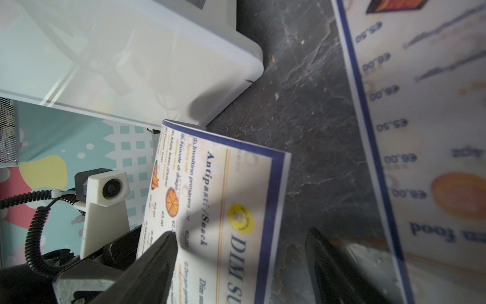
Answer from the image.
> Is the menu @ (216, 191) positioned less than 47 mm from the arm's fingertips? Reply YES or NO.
YES
